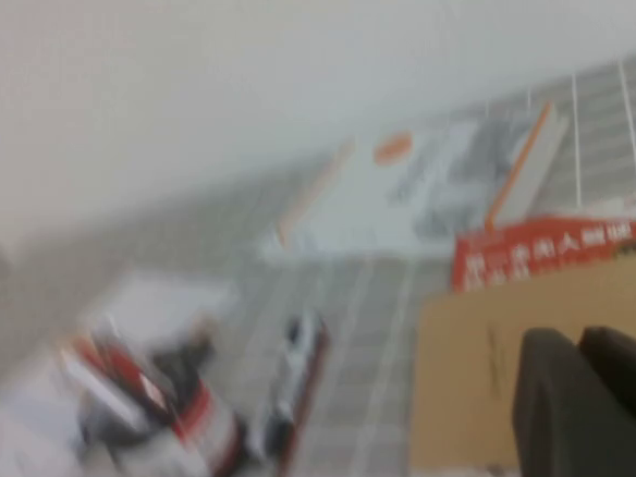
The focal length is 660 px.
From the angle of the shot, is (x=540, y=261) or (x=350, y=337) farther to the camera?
(x=350, y=337)

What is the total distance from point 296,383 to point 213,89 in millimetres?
503

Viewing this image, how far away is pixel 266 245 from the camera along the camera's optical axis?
75.1 centimetres

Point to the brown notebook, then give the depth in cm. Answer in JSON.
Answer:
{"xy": [468, 381], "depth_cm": 40.4}

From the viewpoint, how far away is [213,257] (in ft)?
2.610

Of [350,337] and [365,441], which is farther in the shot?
[350,337]

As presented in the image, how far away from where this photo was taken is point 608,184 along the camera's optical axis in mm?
546

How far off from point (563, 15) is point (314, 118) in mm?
327

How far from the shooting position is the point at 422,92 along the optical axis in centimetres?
79.6

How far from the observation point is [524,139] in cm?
63.2

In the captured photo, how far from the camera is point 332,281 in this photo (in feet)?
2.055

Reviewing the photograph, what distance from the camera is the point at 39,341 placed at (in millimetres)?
825

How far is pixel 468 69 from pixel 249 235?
31.9 centimetres

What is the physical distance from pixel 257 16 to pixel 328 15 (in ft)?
0.297

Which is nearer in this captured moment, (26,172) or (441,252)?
(441,252)

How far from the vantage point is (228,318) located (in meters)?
0.672

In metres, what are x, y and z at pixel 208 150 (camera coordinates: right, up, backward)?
(-0.162, 0.130, -0.975)

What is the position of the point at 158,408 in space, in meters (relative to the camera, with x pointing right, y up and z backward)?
(-0.112, -0.120, -0.461)
